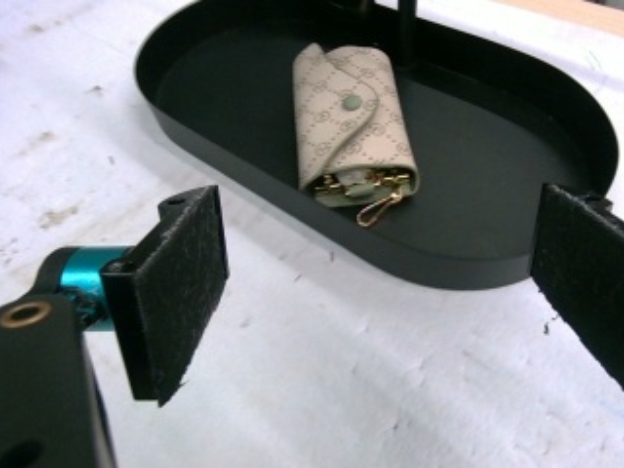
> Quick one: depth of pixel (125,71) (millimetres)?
about 328 mm
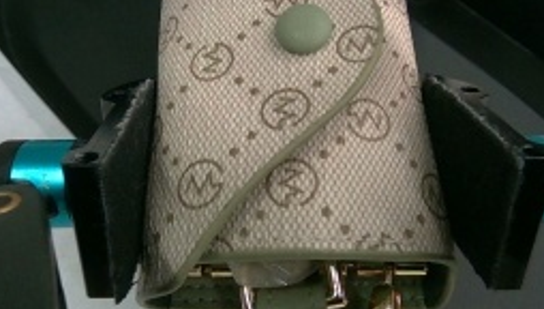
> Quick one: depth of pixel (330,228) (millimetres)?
about 81 mm
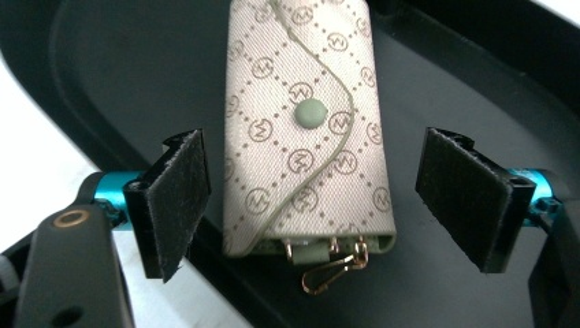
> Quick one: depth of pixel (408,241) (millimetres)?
about 115 mm
